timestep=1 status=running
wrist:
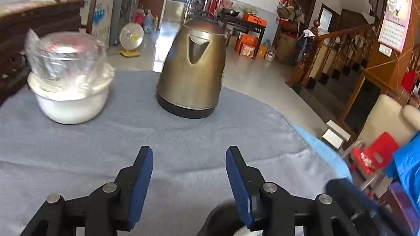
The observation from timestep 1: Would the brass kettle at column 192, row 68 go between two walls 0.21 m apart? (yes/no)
Yes
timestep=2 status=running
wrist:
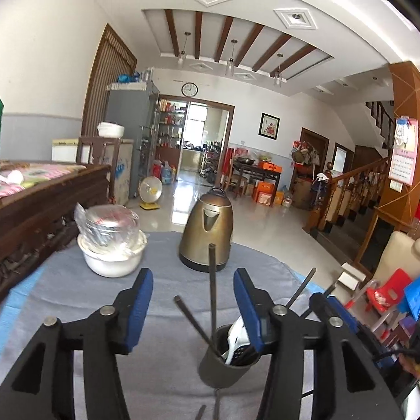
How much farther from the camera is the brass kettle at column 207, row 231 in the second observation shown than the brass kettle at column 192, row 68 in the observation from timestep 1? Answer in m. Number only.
0.106
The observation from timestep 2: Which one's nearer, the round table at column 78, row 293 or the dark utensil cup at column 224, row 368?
dark utensil cup
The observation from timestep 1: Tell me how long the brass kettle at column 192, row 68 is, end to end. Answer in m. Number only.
0.231
